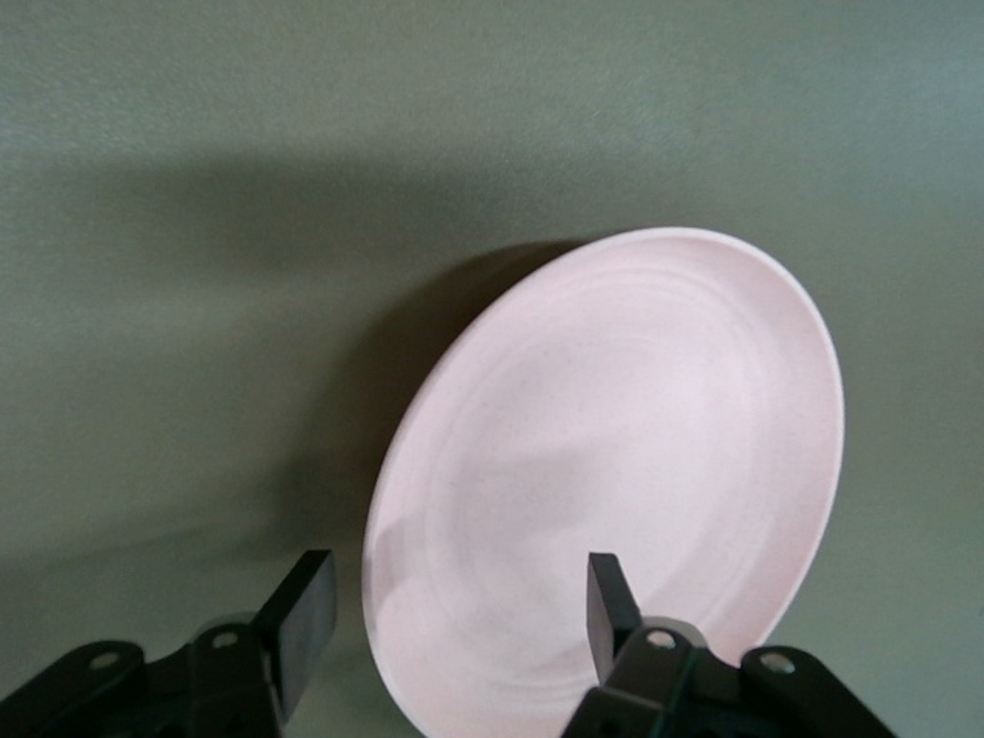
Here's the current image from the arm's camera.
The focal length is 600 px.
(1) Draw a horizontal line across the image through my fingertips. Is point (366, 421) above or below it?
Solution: above
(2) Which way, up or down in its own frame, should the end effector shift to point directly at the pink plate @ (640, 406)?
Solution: up
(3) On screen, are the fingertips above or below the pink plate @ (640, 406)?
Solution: below
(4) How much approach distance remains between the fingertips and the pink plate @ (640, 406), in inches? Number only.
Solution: 2.6
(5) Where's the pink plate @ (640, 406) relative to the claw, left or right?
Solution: right
